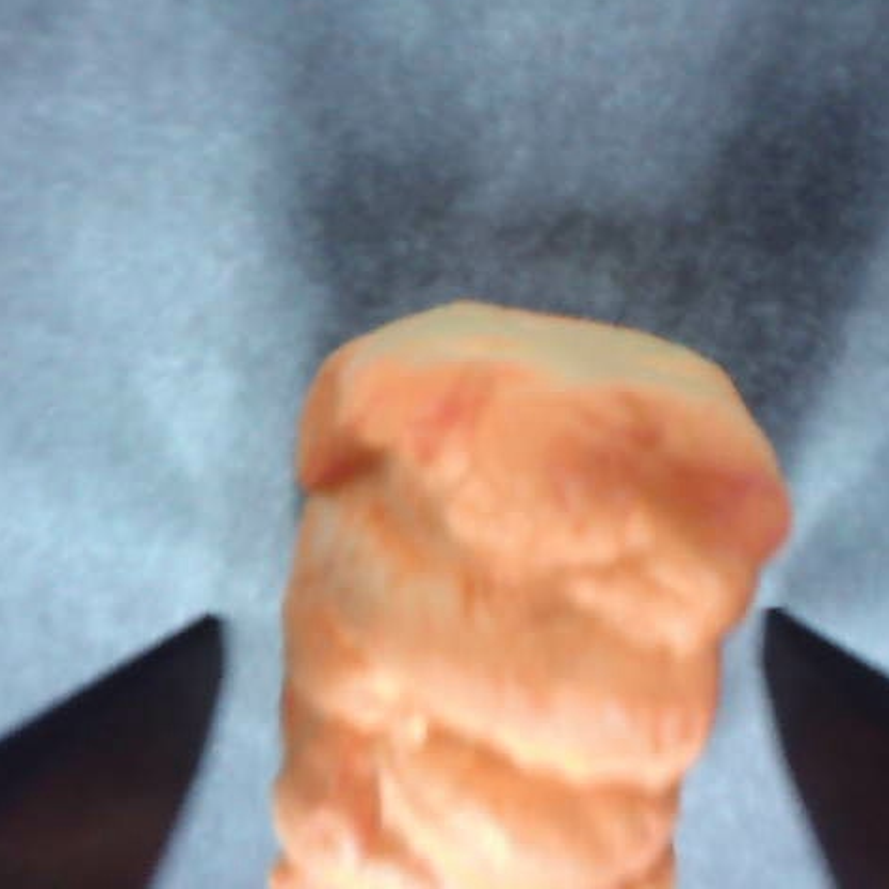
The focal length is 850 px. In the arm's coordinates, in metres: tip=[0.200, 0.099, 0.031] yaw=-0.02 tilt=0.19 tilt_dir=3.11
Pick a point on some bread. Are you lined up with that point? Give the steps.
Bread: at (532, 609)
Where the gripper would land: (496, 638)
Offset right in the image: about 0.009 m
Offset up in the image: about 0.024 m
Image right, in the arm's axes = (cos(yaw), sin(yaw)) = (cos(-0.02), sin(-0.02)) = (1.000, -0.020)
Image up, in the arm's axes = (-sin(yaw), cos(yaw)) = (0.020, 1.000)
Move = offset right * image right + offset up * image up = 0.009 * (1.000, -0.020) + 0.024 * (0.020, 1.000) = (0.009, 0.024) m
Goal = tip + move = (0.200, 0.099) + (0.009, 0.024) = (0.209, 0.123) m
Distance to move = sqrt(0.009^2 + 0.024^2) = 0.026 m
Lined up (within 0.02 m)? 0.026 >= 0.02, so no
